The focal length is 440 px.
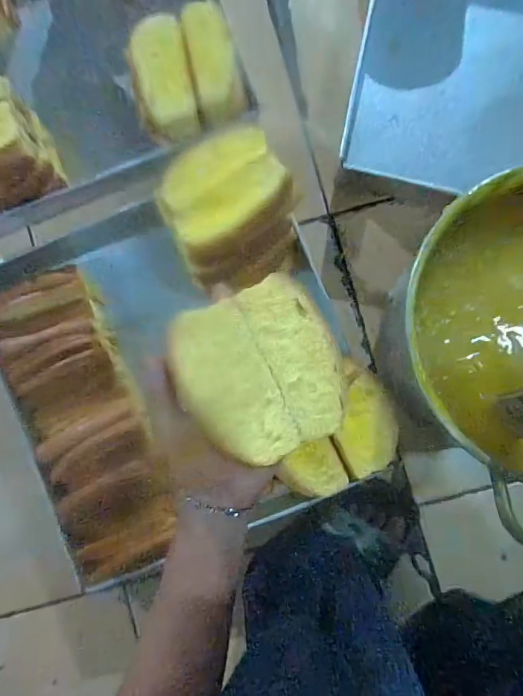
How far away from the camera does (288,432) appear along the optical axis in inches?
12.19

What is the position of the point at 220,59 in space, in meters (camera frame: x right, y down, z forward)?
(-0.048, -0.337, 0.528)

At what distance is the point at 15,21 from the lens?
0.65 metres

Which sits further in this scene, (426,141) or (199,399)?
(426,141)

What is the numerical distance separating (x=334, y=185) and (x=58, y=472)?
20.21 inches

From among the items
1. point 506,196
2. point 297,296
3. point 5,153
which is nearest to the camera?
point 297,296

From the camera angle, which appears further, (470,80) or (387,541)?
(470,80)

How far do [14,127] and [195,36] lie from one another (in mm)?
233

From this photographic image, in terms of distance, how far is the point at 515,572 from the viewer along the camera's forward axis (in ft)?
1.82

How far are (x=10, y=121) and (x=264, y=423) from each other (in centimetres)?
44.9

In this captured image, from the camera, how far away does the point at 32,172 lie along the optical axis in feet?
1.71

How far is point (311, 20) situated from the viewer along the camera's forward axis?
24.79 inches

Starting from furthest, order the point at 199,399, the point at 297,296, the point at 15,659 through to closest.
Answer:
1. the point at 15,659
2. the point at 297,296
3. the point at 199,399

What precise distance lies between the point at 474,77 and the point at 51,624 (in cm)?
94.3

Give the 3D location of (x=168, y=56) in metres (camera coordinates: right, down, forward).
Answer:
(-0.109, -0.340, 0.529)

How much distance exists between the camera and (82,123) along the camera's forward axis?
637mm

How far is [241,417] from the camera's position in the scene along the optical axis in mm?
308

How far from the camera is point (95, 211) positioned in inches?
25.41

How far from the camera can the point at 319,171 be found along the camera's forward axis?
0.61 m

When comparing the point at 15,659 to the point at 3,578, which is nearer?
the point at 15,659

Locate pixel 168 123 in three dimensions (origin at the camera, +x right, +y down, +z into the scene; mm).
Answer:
(-109, -260, 523)

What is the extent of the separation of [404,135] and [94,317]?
47.8cm

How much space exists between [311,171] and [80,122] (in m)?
0.34
